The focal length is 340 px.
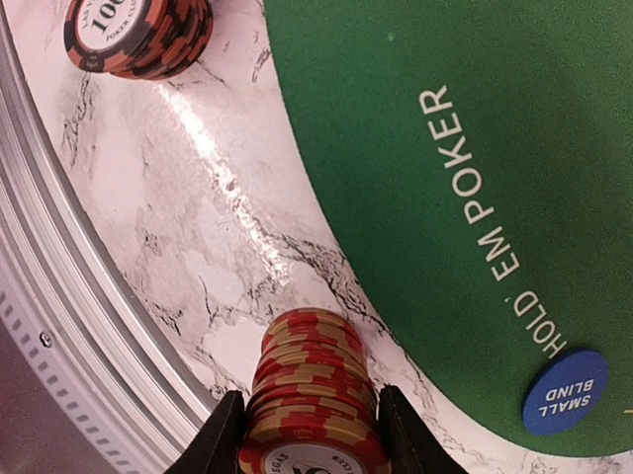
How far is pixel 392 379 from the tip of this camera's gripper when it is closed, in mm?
47

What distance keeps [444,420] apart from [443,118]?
0.125 m

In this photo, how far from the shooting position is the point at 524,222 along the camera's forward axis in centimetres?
10.4

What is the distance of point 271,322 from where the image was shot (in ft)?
0.419

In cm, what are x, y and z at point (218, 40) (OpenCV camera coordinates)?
(-3.3, -7.0, 10.6)

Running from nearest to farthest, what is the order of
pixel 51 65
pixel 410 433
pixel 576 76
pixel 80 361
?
pixel 410 433 < pixel 576 76 < pixel 51 65 < pixel 80 361

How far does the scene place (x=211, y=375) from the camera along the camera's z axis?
139 millimetres

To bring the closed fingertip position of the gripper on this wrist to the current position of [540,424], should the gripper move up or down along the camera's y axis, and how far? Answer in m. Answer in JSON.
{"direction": "down", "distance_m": 0.037}

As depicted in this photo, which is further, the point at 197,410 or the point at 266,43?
the point at 197,410

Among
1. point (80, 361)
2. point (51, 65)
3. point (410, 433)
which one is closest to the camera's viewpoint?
point (410, 433)

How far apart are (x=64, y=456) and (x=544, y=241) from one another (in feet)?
1.158

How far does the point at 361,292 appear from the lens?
0.120m

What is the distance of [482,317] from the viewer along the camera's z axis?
0.374 ft

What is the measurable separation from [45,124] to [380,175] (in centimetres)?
15.4

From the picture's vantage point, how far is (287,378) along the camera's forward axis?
88 mm

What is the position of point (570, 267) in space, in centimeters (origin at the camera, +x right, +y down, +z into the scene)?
(10.1, 1.3, 10.5)

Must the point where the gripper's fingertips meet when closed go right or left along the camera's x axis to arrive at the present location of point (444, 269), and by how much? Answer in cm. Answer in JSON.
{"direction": "right", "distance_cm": 4.6}

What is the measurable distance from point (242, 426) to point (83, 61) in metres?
0.117

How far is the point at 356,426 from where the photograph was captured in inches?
2.92

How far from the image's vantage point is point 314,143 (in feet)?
0.358

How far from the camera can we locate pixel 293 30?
0.101 m

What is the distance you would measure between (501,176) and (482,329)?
0.057 m

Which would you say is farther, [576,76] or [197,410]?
[197,410]

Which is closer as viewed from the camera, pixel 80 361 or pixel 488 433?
pixel 488 433

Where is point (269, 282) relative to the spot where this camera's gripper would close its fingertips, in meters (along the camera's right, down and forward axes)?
(-0.015, -0.034, 0.031)

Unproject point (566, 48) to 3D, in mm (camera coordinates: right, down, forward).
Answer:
(94, -68, 87)

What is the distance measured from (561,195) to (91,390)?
0.827 ft
